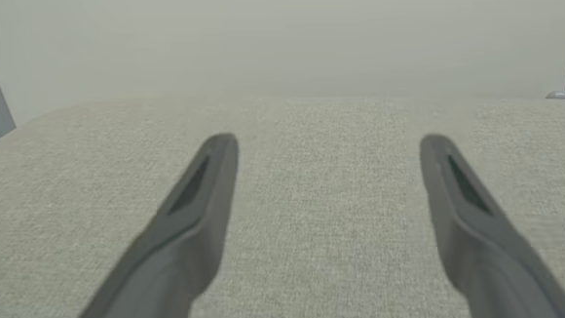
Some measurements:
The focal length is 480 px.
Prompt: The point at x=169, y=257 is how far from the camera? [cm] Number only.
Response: 7.5

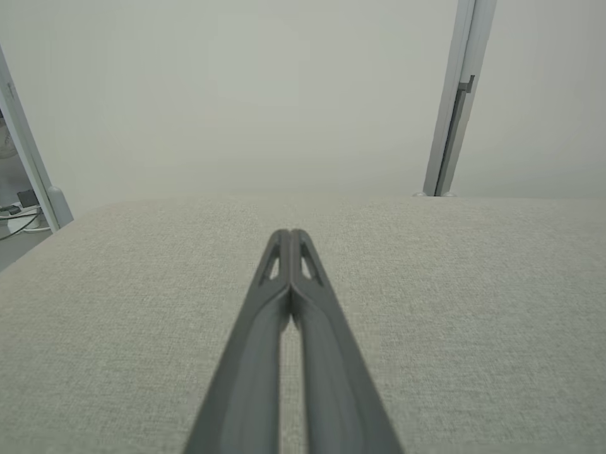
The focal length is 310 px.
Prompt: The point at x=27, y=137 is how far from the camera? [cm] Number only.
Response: 77.9

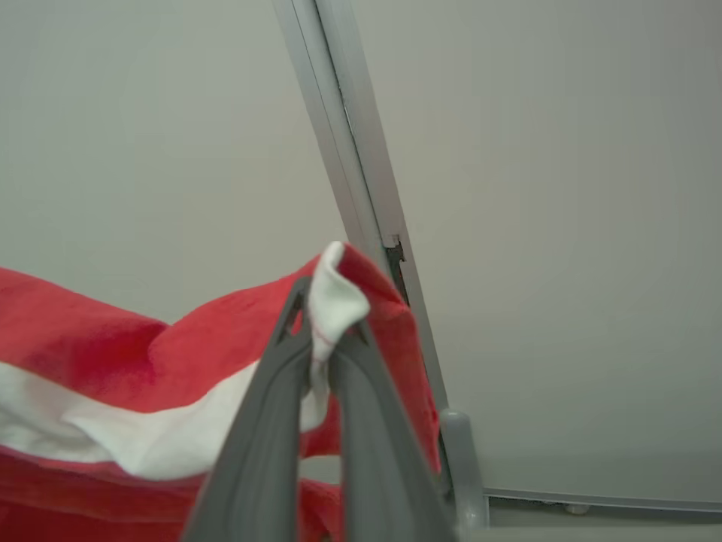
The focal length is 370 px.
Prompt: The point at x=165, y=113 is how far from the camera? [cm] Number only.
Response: 41.8

